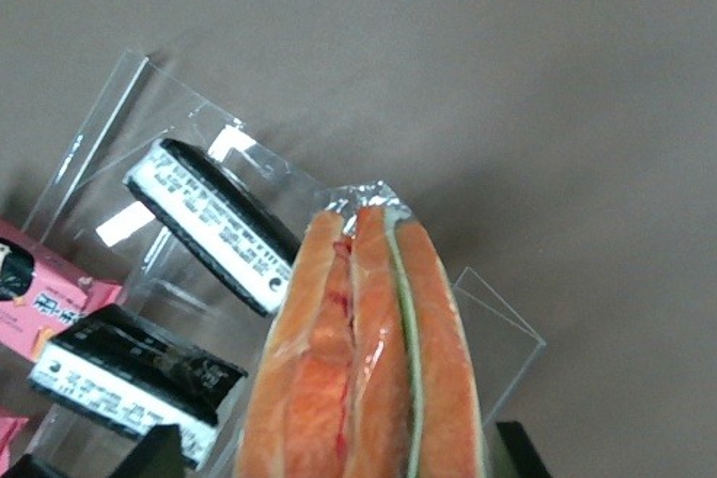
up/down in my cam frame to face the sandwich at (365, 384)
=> Up.
